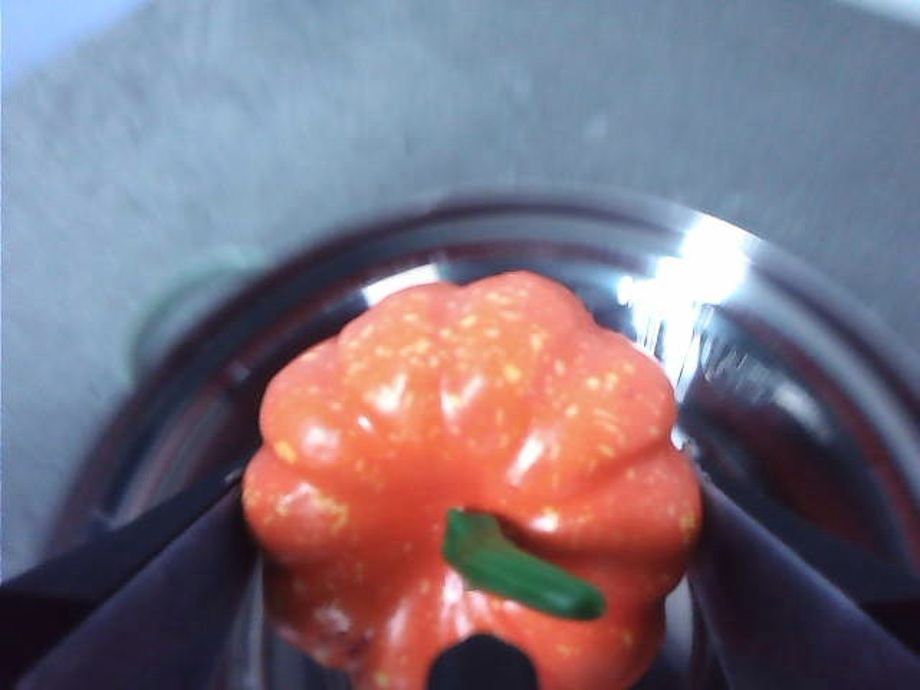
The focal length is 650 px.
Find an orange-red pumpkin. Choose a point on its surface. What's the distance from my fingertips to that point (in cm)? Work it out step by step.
Where the fingertips would meet: pixel (470, 467), depth ≈ 13.4 cm
Orange-red pumpkin: pixel (475, 447), depth ≈ 9.9 cm
Forward = object depth - fingertip depth = 9.9 - 13.4 = -3.5 cm
Right of the fingertips ≈ 0.1 cm
Down from the fingertips ≈ -1.0 cm
Total distance = √(forward² + right² + down²) = √((-3.5)² + 0.1² + (-1.0)²) = 3.6 cm
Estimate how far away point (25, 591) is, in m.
0.07
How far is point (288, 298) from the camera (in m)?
0.22
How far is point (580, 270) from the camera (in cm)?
20.9
